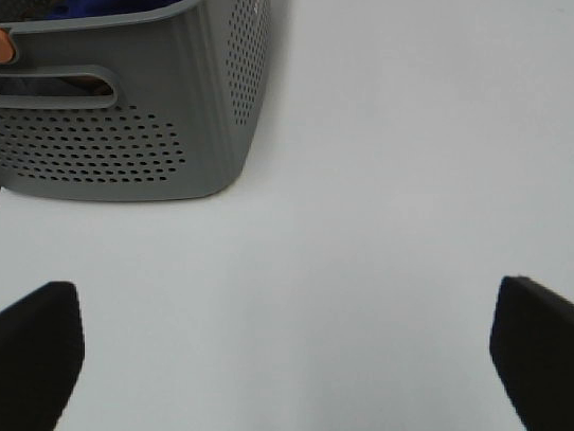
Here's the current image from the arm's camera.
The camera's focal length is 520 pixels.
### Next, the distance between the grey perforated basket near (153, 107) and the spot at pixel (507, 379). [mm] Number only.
303

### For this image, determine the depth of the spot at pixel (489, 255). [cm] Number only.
41.0

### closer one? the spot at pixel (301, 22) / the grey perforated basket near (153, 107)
grey perforated basket near (153, 107)

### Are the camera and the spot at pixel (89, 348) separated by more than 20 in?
No

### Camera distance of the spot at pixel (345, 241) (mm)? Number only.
426

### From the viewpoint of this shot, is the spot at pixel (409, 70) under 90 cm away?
Yes

